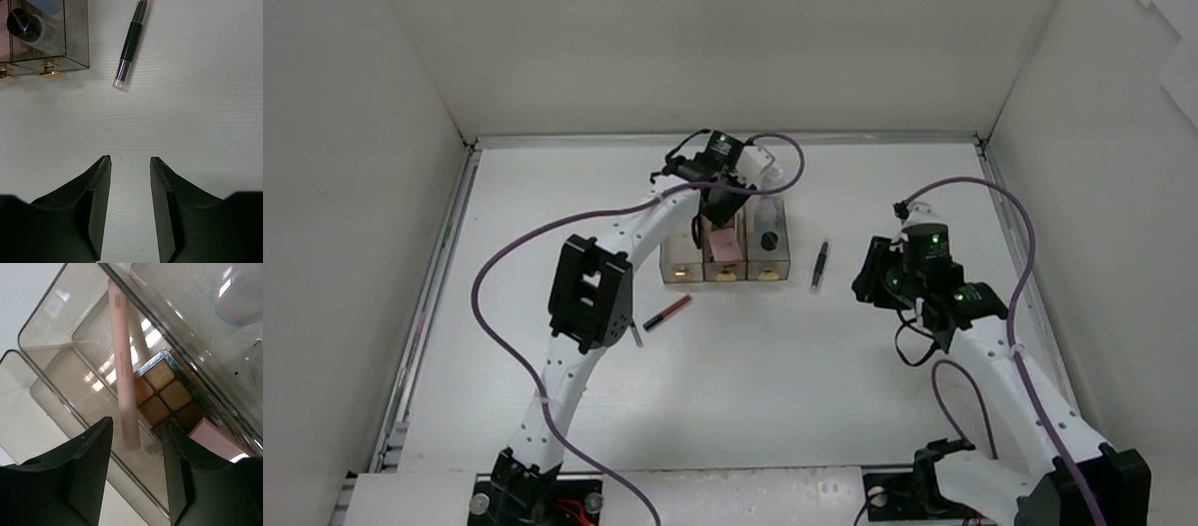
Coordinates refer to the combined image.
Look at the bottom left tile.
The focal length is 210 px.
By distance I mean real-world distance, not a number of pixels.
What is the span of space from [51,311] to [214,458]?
0.623ft

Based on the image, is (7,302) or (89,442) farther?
(7,302)

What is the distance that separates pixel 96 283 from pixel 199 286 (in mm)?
84

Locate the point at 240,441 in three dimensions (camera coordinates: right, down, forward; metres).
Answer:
(0.080, 0.034, 0.151)

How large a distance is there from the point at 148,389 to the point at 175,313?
2.50 inches

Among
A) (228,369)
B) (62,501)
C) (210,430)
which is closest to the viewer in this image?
(62,501)

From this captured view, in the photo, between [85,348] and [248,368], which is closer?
[248,368]

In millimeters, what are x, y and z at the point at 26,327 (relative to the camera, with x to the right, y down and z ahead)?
(-102, -65, 213)

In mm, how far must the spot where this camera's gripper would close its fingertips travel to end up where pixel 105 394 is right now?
64

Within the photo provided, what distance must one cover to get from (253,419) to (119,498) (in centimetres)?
16.1

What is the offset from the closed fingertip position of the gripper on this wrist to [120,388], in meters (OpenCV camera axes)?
(-0.011, -0.024, -0.002)

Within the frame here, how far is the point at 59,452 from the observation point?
87 mm

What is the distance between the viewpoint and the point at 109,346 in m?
0.191

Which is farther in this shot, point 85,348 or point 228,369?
point 85,348

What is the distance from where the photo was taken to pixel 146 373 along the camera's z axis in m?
0.164

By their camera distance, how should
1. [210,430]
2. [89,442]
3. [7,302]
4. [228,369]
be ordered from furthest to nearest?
[7,302]
[228,369]
[210,430]
[89,442]

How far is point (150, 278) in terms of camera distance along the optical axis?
0.165 meters

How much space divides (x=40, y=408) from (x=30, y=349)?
0.204 ft

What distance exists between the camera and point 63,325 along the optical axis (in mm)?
200

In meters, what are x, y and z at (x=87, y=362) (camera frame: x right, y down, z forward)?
(-0.041, -0.030, 0.202)

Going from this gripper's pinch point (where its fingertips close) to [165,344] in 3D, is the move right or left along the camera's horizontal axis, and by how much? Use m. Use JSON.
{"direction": "right", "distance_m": 0.024}

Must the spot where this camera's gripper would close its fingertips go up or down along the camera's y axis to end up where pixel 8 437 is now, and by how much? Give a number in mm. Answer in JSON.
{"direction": "down", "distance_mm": 33}

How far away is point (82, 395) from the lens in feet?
0.697

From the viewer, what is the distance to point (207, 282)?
0.503 ft

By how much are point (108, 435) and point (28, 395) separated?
13.8cm

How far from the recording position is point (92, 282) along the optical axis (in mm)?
181

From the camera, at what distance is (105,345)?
0.630 ft
